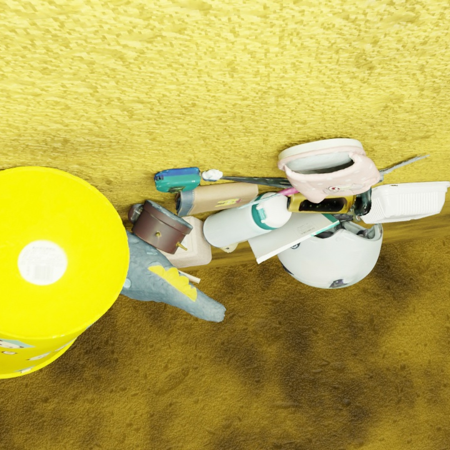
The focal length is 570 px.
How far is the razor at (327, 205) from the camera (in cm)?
95.1
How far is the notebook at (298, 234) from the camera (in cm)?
102.3
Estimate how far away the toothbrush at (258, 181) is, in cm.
79.4
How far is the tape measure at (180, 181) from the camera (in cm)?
71.7
